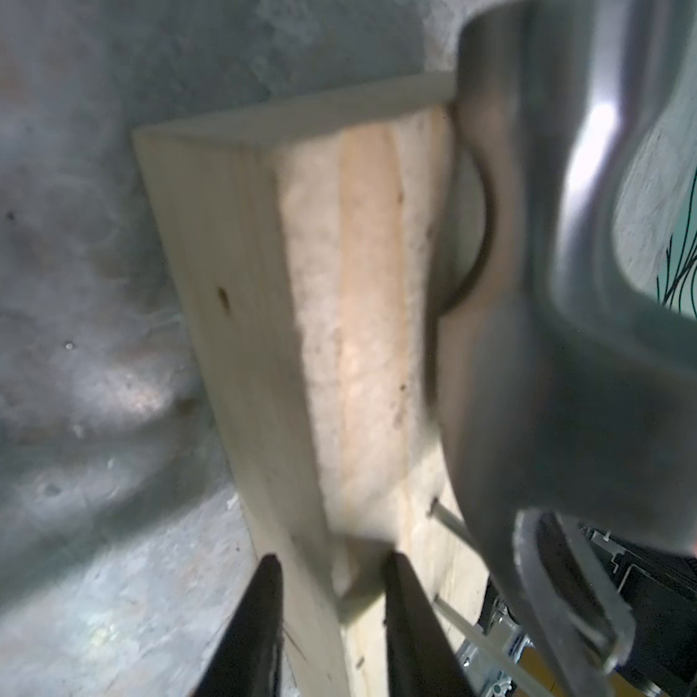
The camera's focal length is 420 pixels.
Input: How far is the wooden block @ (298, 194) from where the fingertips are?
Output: roughly 8.1 cm
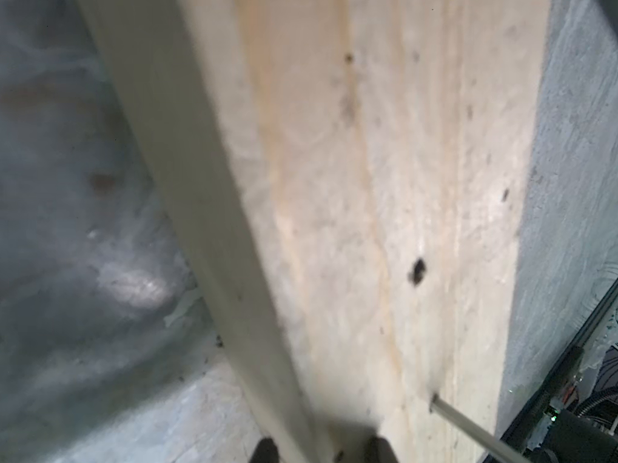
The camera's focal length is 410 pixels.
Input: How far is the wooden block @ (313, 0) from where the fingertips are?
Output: roughly 8.8 cm
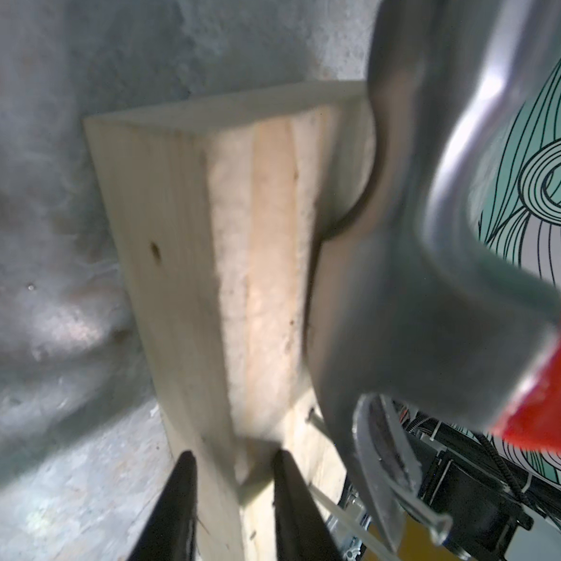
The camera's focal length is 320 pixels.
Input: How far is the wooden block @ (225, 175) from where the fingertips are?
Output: roughly 8.1 cm
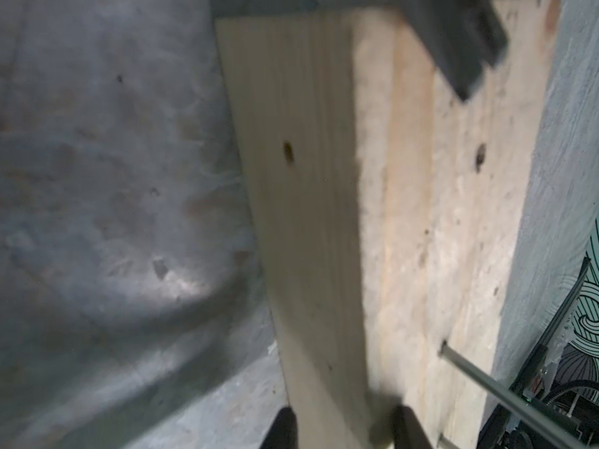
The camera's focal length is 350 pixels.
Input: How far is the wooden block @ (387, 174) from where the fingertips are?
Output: roughly 6.8 cm
